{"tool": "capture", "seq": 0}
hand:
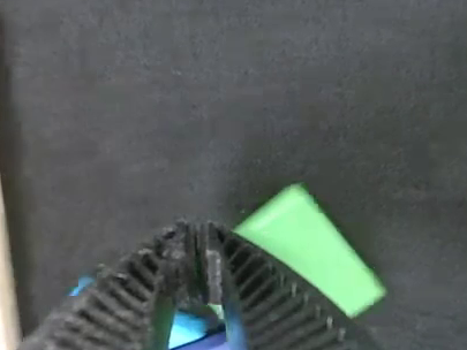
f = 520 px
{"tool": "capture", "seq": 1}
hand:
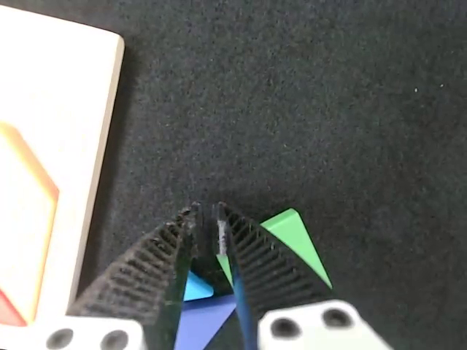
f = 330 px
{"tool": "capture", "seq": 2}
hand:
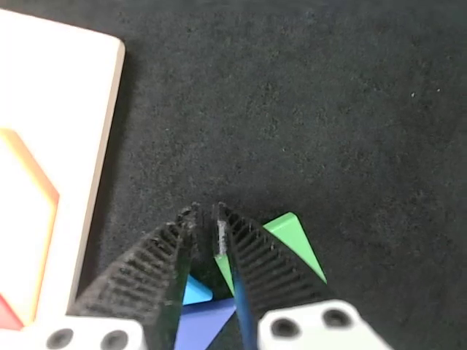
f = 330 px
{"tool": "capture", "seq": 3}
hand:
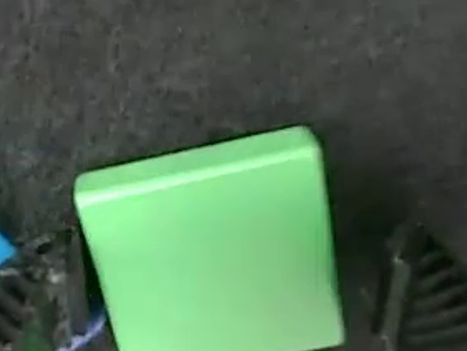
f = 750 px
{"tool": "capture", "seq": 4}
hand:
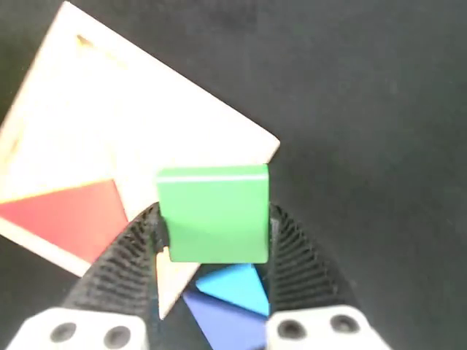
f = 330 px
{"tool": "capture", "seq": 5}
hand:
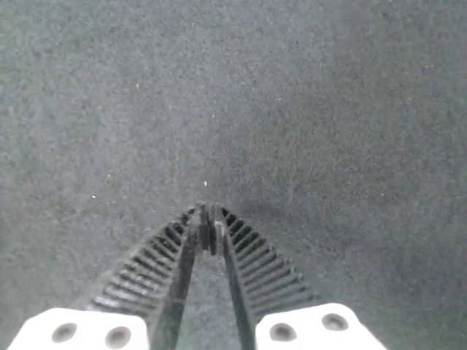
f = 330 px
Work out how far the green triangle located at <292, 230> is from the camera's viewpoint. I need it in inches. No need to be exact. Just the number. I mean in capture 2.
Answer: 5
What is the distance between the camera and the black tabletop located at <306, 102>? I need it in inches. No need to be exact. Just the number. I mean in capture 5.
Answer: 5
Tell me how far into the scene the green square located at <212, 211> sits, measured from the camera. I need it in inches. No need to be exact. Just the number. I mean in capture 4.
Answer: 5
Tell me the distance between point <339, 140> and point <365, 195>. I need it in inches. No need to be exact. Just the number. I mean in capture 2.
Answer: 1
